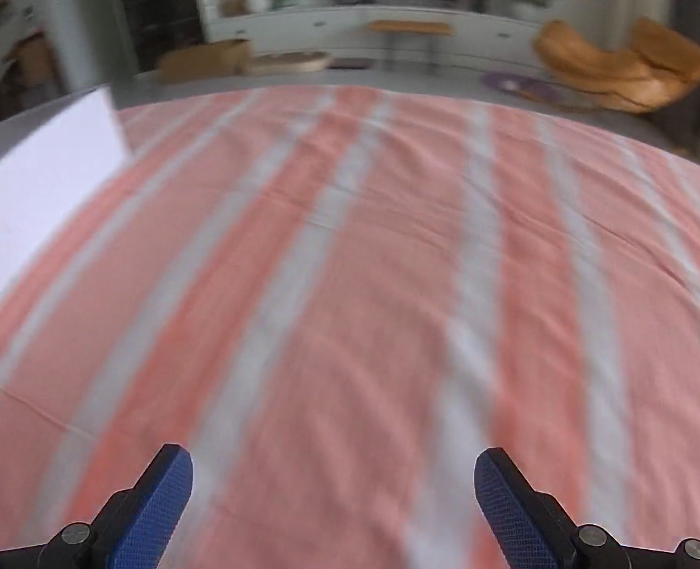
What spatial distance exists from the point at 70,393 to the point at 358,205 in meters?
0.248

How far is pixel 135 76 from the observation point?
288.6 centimetres

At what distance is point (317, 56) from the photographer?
2.376 m

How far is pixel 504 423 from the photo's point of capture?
18.2 centimetres

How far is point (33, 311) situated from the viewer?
26.1 cm

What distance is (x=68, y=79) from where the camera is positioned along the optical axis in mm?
3002

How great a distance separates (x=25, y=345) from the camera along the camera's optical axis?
0.236m

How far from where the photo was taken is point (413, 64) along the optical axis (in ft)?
7.723

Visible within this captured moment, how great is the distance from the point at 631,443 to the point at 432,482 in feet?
0.372

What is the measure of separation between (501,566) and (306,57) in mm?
2778

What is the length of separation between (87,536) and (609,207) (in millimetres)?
407

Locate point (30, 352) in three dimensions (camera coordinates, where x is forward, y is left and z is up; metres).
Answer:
(0.230, 0.236, -0.042)

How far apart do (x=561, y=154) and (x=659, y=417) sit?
304 millimetres

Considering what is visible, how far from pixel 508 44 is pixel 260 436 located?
2.673 metres

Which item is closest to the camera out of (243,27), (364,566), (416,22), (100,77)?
(364,566)

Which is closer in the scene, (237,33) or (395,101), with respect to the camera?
(395,101)

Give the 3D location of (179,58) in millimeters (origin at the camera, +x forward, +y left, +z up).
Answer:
(2382, 1155, 1646)

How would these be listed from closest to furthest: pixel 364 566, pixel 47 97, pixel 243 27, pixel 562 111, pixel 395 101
pixel 364 566, pixel 395 101, pixel 562 111, pixel 243 27, pixel 47 97

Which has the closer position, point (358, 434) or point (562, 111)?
point (358, 434)

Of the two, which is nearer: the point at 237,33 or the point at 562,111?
the point at 562,111

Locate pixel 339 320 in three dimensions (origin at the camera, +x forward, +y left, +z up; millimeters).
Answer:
(234, 6, -21)

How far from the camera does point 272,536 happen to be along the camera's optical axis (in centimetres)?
14.8

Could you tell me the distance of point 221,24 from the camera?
2.459 m
